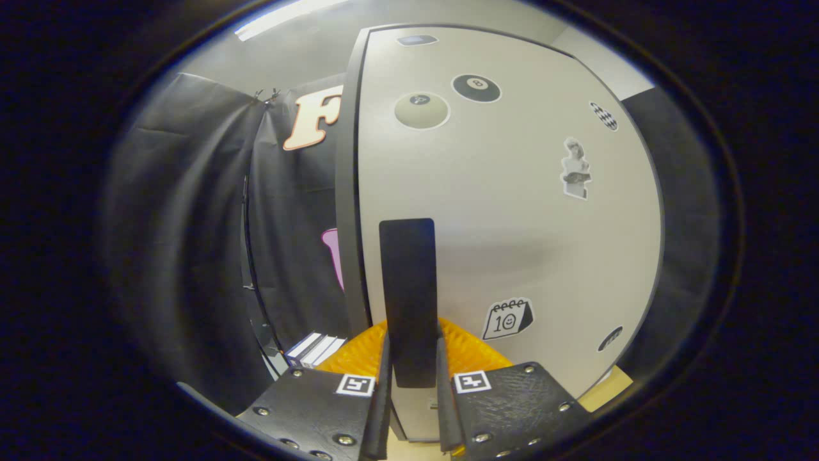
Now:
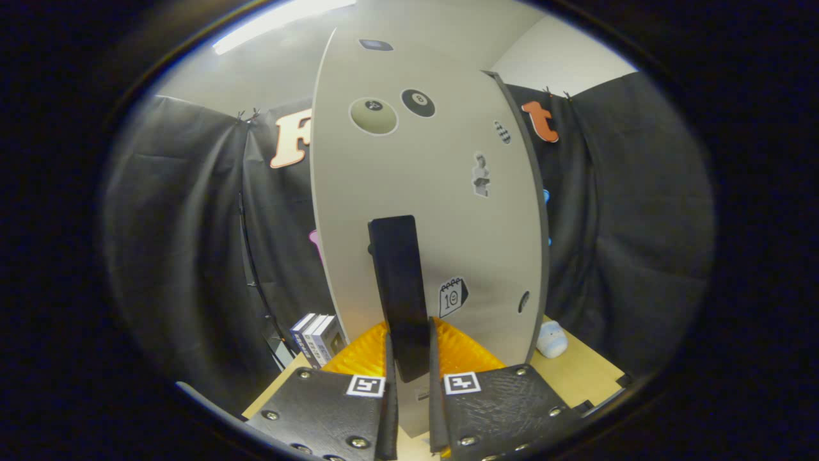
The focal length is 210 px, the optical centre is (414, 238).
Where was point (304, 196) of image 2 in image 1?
[319, 186]
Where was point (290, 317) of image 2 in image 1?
[292, 331]
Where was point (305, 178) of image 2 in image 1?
[325, 166]
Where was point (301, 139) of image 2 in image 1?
[322, 118]
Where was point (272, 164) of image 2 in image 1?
[286, 145]
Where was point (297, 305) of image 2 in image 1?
[301, 317]
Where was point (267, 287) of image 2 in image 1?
[267, 292]
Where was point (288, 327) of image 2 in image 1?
[289, 344]
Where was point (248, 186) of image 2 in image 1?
[256, 171]
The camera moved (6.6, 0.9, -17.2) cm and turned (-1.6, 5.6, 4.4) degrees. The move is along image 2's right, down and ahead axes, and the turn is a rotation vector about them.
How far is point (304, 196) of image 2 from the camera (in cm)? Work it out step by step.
Match in image 1: (319, 186)
Lens distortion: too large to triangulate
Depth by eye ≈ 72.5 cm
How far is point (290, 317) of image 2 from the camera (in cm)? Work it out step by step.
Match in image 1: (292, 331)
Lens distortion: too large to triangulate
Depth by eye ≈ 75.2 cm
